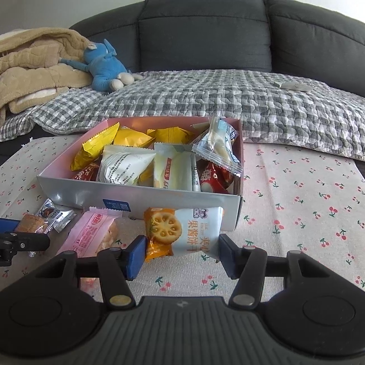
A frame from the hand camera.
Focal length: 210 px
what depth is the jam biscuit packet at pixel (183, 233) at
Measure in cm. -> It's about 13.5 centimetres away.
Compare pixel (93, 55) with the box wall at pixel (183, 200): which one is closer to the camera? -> That would be the box wall at pixel (183, 200).
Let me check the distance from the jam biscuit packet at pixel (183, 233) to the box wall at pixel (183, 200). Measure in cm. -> ~5.4 centimetres
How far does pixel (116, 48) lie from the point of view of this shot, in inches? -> Around 30.8 inches.
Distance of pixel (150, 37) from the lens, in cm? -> Somewhere near 73.1 centimetres.
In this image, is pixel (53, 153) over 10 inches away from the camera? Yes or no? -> yes
